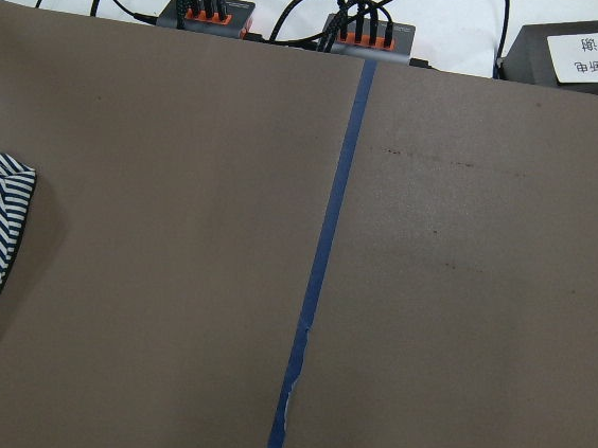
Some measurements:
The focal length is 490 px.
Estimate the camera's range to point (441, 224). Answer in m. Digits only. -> 0.361
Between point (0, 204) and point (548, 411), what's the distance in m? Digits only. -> 0.413
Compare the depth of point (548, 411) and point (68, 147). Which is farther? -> point (68, 147)
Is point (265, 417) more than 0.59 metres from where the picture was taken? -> nope
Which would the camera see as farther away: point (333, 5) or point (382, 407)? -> point (333, 5)
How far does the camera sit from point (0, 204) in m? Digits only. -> 0.366
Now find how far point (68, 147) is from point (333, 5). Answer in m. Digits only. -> 0.314
